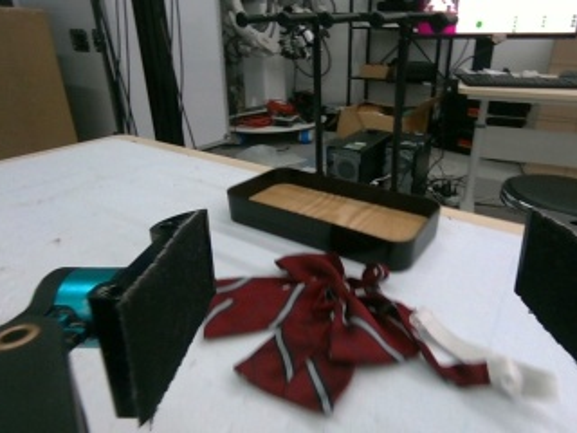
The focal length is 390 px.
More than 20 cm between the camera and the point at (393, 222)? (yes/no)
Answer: Yes.
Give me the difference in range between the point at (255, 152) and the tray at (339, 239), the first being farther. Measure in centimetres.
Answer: 246.4 cm.
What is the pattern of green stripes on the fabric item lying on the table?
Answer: The stripes are pale grey, not green.
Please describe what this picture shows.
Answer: The picture shows a striped fabric bow with a light strap lying on a white table in front of a black-rimmed stand with a wooden base, with dark gripper jaws at the edges and a cluttered workspace behind.
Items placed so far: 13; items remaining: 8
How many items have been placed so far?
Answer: 13 items
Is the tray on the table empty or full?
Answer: It is empty.
